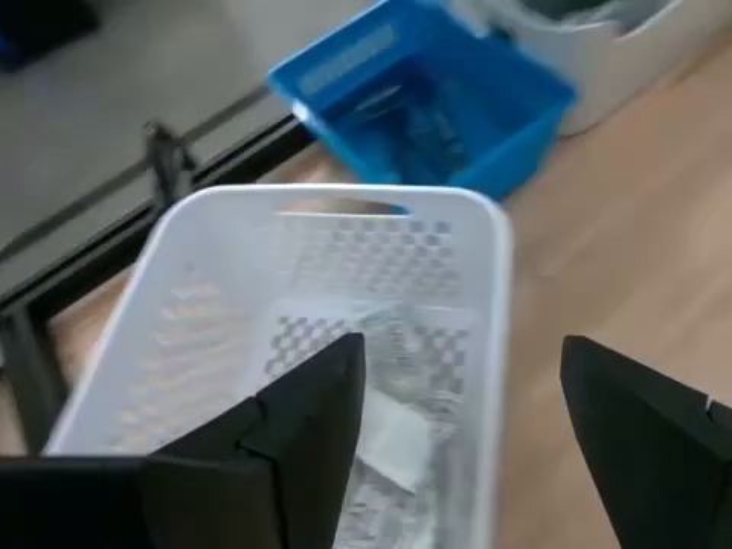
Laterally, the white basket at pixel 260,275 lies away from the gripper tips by 92 mm left.
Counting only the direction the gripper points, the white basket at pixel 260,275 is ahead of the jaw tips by 143 mm.
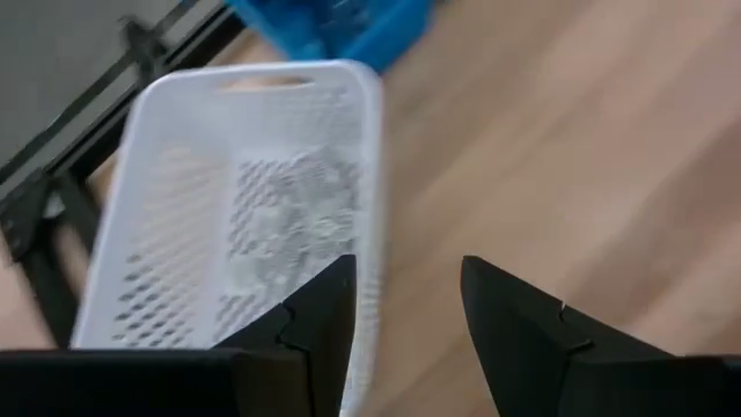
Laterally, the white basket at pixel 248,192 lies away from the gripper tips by 105 mm left.
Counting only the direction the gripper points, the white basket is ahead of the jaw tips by 174 mm.
